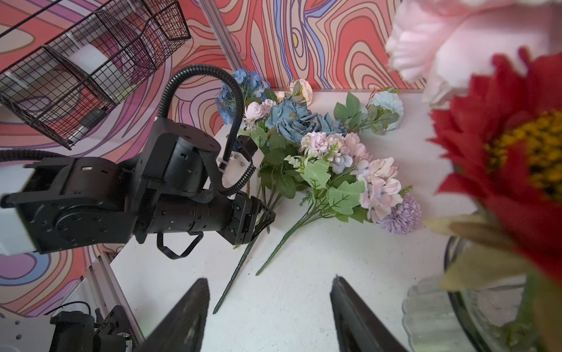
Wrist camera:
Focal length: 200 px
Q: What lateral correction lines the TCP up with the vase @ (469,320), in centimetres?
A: right by 9.3 centimetres
